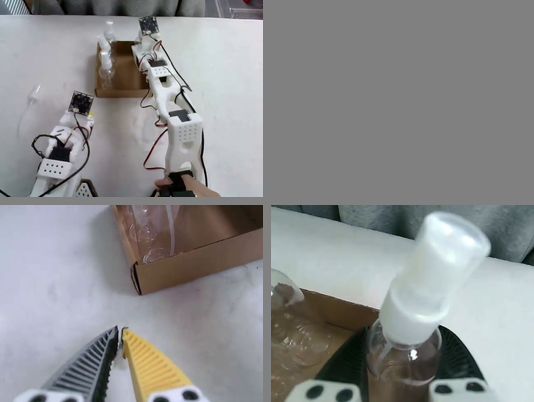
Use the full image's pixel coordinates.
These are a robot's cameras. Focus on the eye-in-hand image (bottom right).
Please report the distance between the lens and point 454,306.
0.195 m
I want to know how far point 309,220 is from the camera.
0.235 m
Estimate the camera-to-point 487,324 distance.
0.188 m
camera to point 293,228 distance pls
0.228 m
